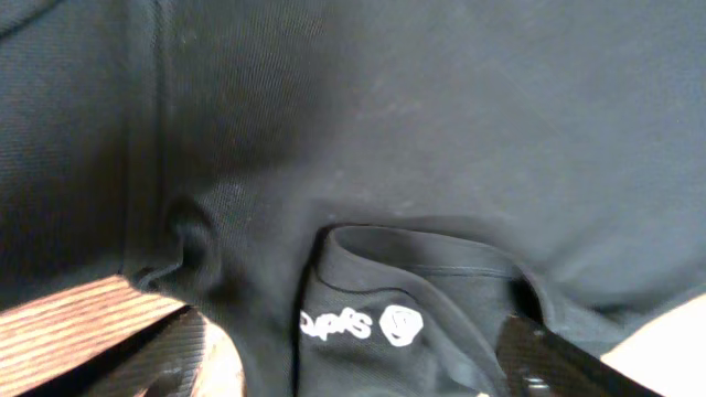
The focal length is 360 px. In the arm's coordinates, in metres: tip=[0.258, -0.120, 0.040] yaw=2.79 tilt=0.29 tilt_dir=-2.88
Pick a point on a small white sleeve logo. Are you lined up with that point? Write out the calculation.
Small white sleeve logo: at (400, 320)
Spot straight below the gripper: (324, 254)
Offset right in the image: about 0.032 m
Offset up in the image: about -0.031 m
Image right, in the arm's axes = (cos(yaw), sin(yaw)) = (cos(2.79), sin(2.79)) = (-0.939, 0.344)
Image up, in the arm's axes = (-sin(yaw), cos(yaw)) = (-0.344, -0.939)
Move = offset right * image right + offset up * image up = 0.032 * (-0.939, 0.344) + (-0.031) * (-0.344, -0.939) = (-0.019, 0.040) m
New position = tip + move = (0.258, -0.120) + (-0.019, 0.040) = (0.239, -0.080) m
Length of the move = sqrt((-0.019)^2 + 0.040^2) = 0.044 m
Lined up (within 0.02 m)? 0.044 >= 0.02, so no
